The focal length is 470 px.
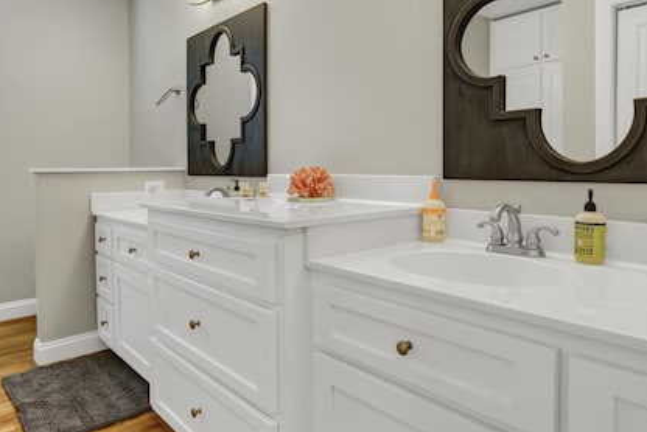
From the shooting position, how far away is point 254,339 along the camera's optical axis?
1.31 m

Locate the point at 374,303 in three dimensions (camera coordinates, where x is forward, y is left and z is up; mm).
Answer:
(1059, -113, -192)

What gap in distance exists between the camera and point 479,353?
2.87 ft

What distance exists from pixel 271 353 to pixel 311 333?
0.38ft

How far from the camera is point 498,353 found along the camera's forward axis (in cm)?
84

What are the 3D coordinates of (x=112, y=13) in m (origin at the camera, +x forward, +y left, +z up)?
(3.48, 1.58, 1.53)

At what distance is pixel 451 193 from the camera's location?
1.51 meters

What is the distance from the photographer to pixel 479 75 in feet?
4.58

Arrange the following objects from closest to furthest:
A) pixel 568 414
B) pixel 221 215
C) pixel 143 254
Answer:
pixel 568 414 < pixel 221 215 < pixel 143 254

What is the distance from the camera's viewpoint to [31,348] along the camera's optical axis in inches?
109

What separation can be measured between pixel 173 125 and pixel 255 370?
7.20 feet

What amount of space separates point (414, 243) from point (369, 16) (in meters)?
0.87

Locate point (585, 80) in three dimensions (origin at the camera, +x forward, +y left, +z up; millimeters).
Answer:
(1200, -688, 358)

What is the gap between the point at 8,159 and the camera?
3.16 metres

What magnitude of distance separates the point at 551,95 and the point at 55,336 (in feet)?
8.58

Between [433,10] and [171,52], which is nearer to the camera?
[433,10]

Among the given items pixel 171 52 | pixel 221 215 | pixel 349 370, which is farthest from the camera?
pixel 171 52

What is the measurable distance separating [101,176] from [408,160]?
1.81 metres

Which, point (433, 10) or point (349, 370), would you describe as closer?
point (349, 370)

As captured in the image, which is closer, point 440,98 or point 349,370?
point 349,370

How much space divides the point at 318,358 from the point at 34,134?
2.96 m

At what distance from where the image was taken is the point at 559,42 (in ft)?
4.09

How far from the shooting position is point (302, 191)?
5.81 feet
